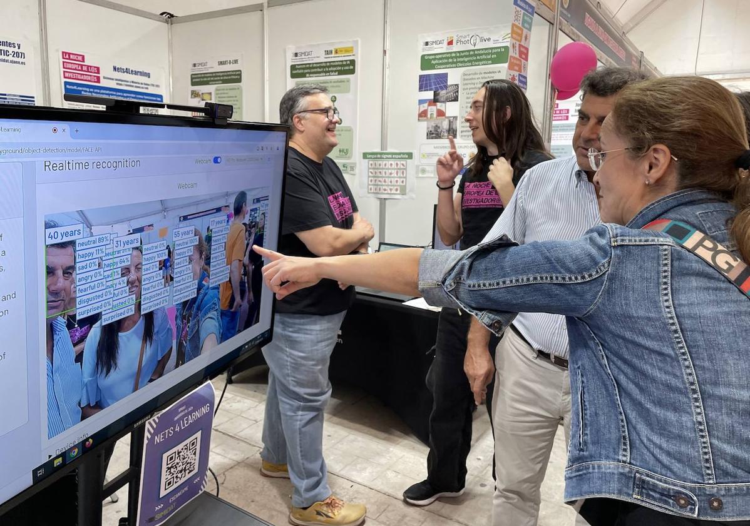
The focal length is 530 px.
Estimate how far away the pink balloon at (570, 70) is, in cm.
278.5
